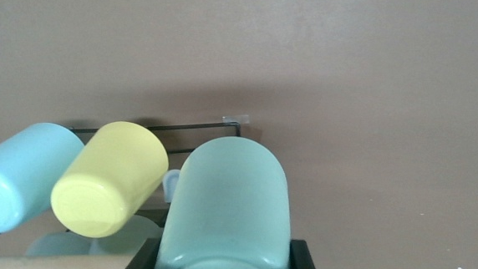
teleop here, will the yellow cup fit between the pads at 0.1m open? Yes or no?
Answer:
yes
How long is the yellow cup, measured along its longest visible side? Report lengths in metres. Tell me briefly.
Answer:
That's around 0.101m.
